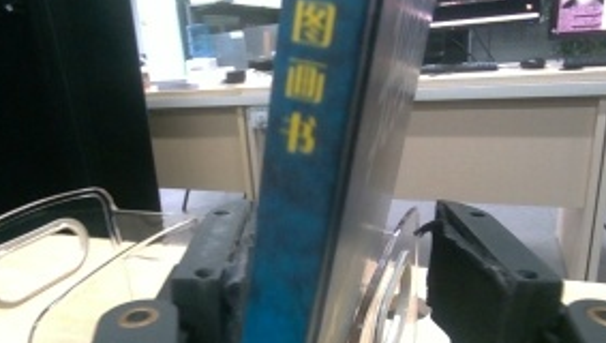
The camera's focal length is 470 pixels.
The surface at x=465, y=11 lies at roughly 1829 mm from the camera.
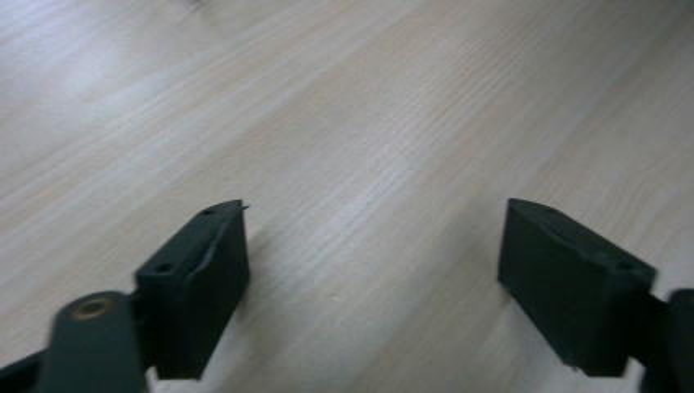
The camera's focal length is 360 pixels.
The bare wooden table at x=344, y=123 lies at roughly 132 mm from the camera.
